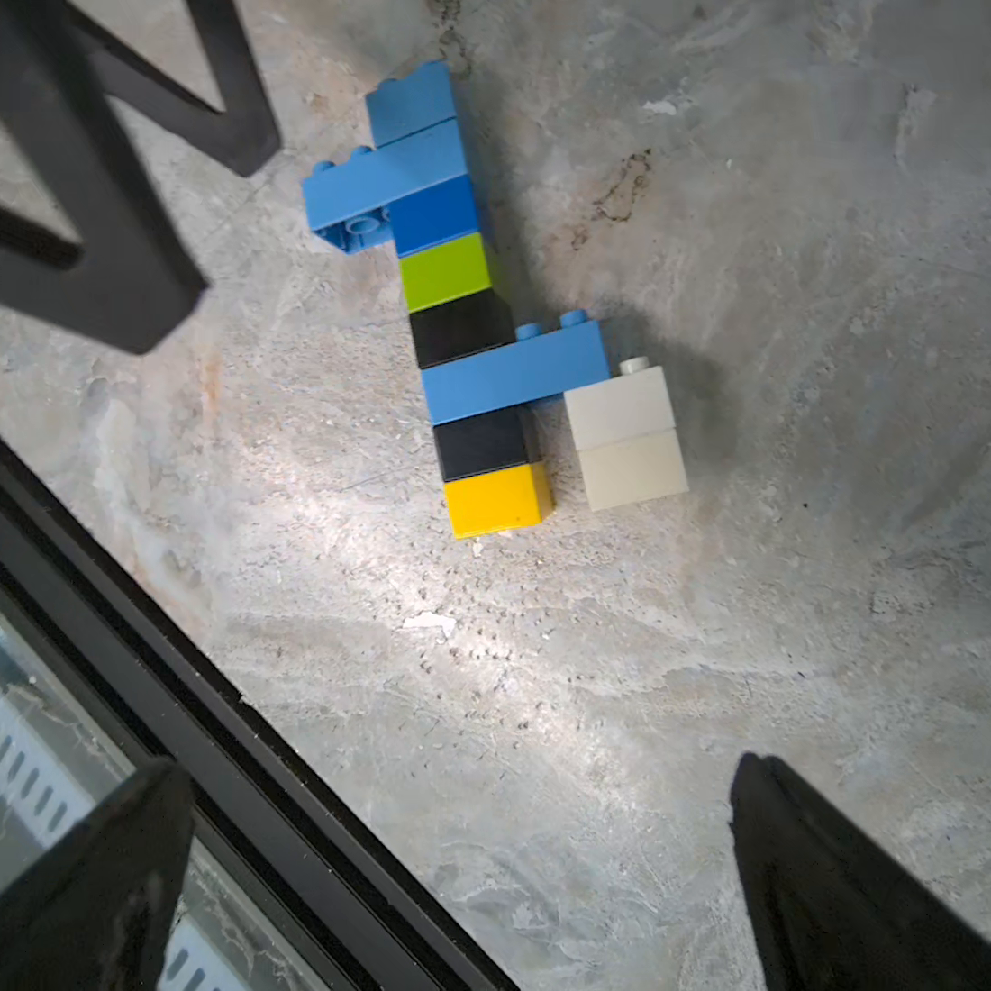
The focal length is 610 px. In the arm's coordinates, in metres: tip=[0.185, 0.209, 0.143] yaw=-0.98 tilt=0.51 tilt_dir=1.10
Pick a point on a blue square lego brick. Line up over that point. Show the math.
Blue square lego brick: at (431, 215)
Spot straight below the gripper: (551, 579)
Offset right in the image ~ -0.041 m
Offset up in the image ~ 0.124 m
Image right, in the arm's axes = (cos(yaw), sin(yaw)) = (cos(-0.98), sin(-0.98)) = (0.557, -0.830)
Image up, in the arm's axes = (-sin(yaw), cos(yaw)) = (0.830, 0.557)
Move = offset right * image right + offset up * image up = -0.041 * (0.557, -0.830) + 0.124 * (0.830, 0.557) = (0.080, 0.103) m
Target = tip + move = (0.185, 0.209) + (0.080, 0.103) = (0.265, 0.312) m
Length of the move = sqrt(0.080**2 + 0.103**2) = 0.130 m
Lined up to begin with (within 0.02 m)? 0.130 >= 0.02, so no
